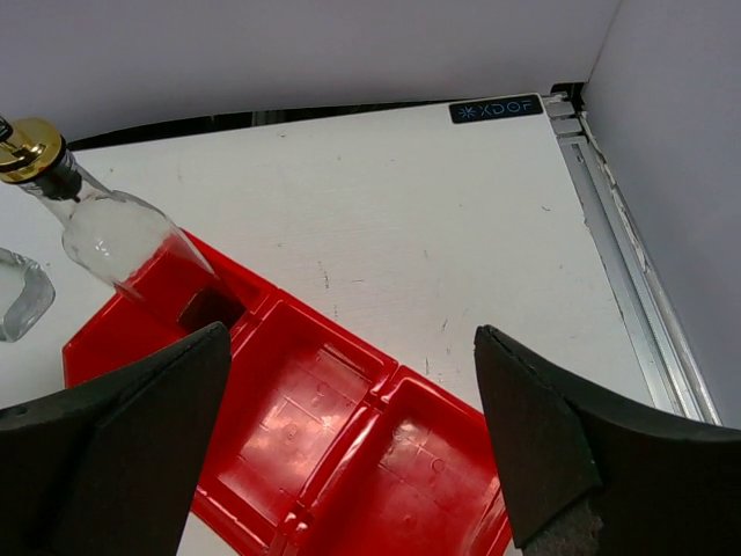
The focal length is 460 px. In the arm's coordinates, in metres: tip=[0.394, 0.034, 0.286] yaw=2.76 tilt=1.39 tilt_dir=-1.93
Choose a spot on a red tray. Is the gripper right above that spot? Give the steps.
Red tray: at (340, 454)
Going straight down, the gripper lands at: (394, 455)
Gap right in the picture: about -0.035 m
Gap up in the picture: about -0.011 m
Picture right, in the arm's axes = (cos(yaw), sin(yaw)) = (cos(2.76), sin(2.76)) = (-0.928, 0.372)
Picture up, in the arm's axes = (-sin(yaw), cos(yaw)) = (-0.372, -0.928)
Move = gap right * picture right + gap up * picture up = -0.035 * (-0.928, 0.372) + (-0.011) * (-0.372, -0.928) = (0.037, -0.003) m
Target = tip + move = (0.394, 0.034) + (0.037, -0.003) = (0.431, 0.031) m
Length of the move = sqrt(0.037^2 + (-0.003)^2) = 0.037 m
Lined up (within 0.02 m)? 0.037 >= 0.02, so no
